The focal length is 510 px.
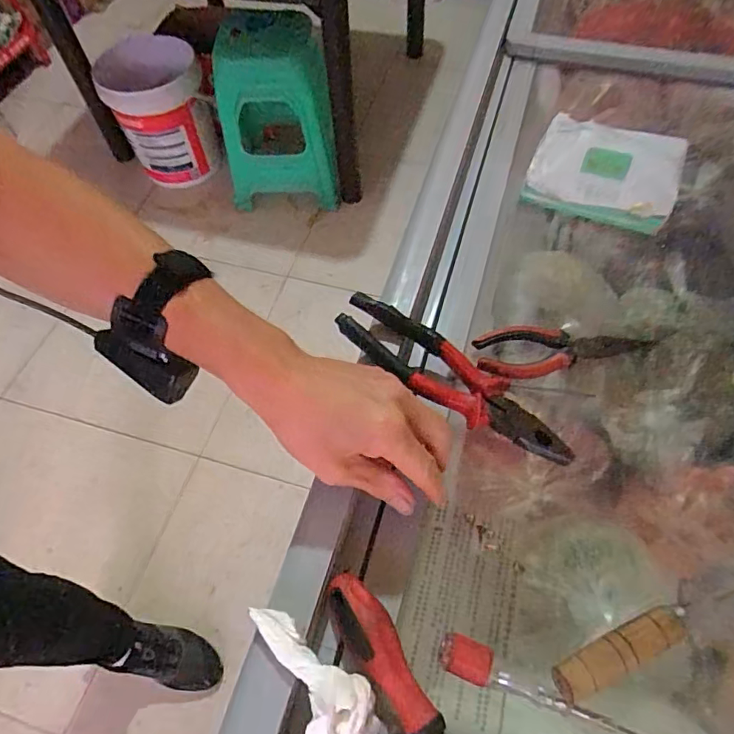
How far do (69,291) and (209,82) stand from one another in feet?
4.842

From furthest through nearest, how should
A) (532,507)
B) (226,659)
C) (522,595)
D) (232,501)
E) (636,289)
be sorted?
(232,501) > (226,659) > (636,289) > (532,507) > (522,595)

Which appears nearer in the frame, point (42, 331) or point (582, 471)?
point (582, 471)

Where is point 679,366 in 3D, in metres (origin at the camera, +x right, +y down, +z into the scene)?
(0.366, 0.000, 0.598)

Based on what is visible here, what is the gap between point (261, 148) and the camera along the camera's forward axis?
155.7cm

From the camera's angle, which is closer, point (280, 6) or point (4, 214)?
point (4, 214)

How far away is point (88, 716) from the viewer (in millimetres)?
976

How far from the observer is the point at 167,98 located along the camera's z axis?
1.538 meters

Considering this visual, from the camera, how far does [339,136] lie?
1489mm

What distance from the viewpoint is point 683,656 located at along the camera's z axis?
1.473ft

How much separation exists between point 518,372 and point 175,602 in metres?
0.947

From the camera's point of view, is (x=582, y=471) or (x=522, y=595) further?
(x=582, y=471)

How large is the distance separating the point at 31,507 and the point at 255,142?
1.159 meters

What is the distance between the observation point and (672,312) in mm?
639

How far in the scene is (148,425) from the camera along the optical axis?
4.214 ft

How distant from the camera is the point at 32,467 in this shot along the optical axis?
1.245m

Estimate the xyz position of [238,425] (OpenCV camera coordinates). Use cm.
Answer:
(-31.6, 14.5, 126.0)

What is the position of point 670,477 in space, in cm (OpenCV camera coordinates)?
(31.5, 11.5, 53.1)

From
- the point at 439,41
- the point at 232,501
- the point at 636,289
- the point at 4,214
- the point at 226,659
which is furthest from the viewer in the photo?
the point at 439,41

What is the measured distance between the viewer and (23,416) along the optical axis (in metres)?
1.310

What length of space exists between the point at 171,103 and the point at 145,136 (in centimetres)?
12.7

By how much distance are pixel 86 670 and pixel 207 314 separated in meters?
1.036

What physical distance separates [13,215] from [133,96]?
4.917 feet
